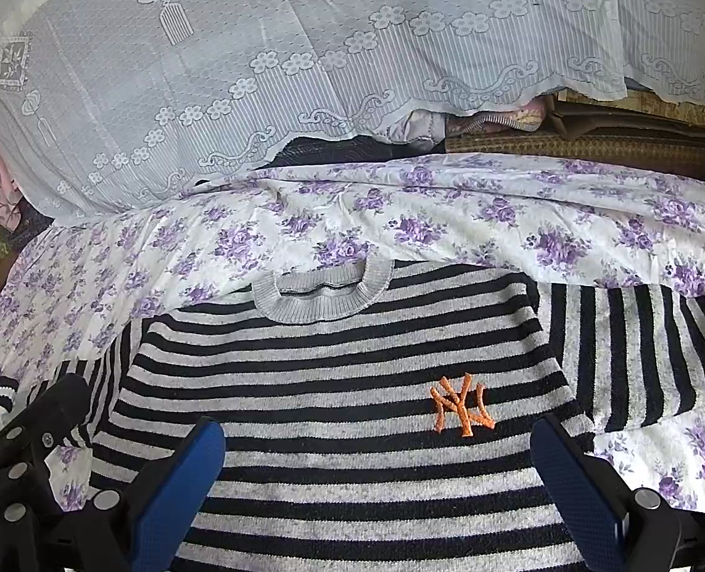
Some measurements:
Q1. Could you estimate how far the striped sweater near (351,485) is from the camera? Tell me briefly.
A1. It's 236mm away.

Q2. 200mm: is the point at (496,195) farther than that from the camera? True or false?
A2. True

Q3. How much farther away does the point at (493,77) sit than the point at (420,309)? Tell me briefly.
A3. Just about 120mm.

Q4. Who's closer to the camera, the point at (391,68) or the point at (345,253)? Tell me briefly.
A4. Pretty sure it's the point at (345,253).

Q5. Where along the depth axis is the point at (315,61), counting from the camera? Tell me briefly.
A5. 538mm.

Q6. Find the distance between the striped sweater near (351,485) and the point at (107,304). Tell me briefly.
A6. Just about 459mm.

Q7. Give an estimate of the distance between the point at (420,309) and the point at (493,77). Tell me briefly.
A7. They're about 372mm apart.

